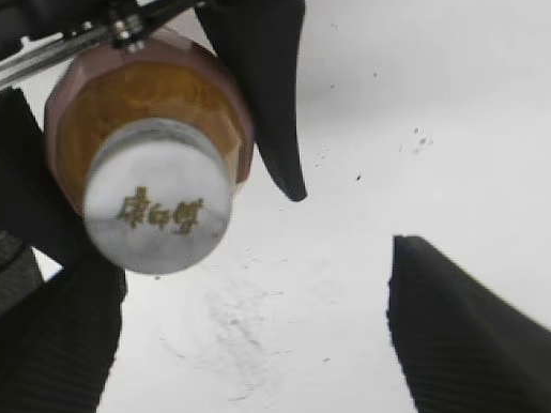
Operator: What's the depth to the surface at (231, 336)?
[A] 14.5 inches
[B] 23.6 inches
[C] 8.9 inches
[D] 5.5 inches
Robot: A
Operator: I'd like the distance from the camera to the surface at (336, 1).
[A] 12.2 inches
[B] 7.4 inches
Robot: A
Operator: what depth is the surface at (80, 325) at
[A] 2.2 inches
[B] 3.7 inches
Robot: B
